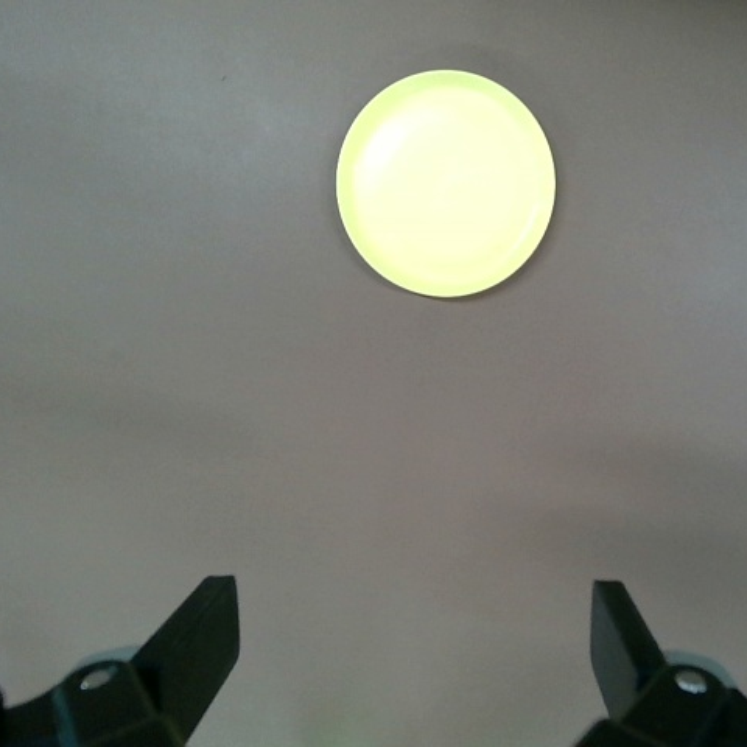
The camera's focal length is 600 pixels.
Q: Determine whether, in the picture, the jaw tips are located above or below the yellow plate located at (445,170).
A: In the picture, the jaw tips are below the yellow plate located at (445,170).
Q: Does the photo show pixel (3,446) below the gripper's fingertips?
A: No.
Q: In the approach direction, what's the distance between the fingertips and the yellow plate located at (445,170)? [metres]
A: About 0.376 metres, forward only.
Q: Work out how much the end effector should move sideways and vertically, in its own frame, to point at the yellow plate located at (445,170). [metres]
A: It's 0.001 metres right and 0.194 metres up.
